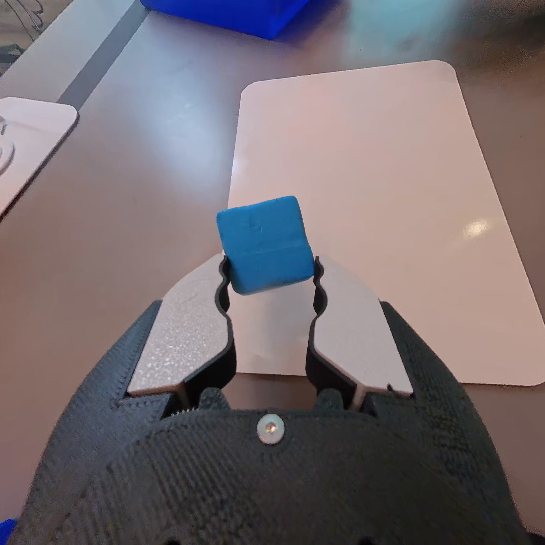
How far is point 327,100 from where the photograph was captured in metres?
0.25

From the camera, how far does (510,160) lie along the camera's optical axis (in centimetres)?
19.9

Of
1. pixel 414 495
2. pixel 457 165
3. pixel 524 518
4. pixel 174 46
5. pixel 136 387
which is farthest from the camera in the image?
pixel 174 46

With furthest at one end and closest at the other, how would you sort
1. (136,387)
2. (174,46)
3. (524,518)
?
(174,46) > (524,518) > (136,387)

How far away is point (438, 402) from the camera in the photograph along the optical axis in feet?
0.19

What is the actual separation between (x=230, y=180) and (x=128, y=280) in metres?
0.14

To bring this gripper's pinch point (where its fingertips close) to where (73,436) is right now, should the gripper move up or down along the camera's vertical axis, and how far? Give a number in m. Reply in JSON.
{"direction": "down", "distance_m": 0.046}

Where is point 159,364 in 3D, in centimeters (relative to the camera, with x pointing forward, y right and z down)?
(6.7, -3.3, 2.7)

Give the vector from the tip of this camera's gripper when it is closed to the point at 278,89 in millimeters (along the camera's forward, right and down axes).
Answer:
(124, 7, -206)

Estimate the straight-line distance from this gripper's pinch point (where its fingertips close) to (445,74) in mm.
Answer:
289

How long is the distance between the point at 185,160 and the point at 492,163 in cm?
29.4

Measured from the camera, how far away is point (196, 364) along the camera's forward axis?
0.07m

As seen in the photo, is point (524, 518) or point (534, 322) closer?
point (524, 518)

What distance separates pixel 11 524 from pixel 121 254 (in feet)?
0.65

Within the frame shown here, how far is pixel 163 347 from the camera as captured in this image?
72 millimetres

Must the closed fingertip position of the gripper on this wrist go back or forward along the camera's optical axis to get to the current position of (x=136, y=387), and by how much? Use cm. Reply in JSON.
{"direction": "back", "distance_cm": 8.3}

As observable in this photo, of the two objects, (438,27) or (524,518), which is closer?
(524,518)

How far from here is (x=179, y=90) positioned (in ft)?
0.96

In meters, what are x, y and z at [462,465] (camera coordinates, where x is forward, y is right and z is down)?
(0.048, 0.040, 0.041)

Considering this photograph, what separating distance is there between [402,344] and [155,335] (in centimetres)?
8.2

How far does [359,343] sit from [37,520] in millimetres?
81

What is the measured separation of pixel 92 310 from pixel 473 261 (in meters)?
0.32

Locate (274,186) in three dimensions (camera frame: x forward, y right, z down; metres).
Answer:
(0.222, 0.002, -0.084)

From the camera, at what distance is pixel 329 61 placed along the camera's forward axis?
0.898ft

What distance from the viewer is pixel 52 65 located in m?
0.35

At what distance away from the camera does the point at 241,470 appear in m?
0.04

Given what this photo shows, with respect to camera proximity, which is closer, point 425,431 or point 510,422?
point 425,431
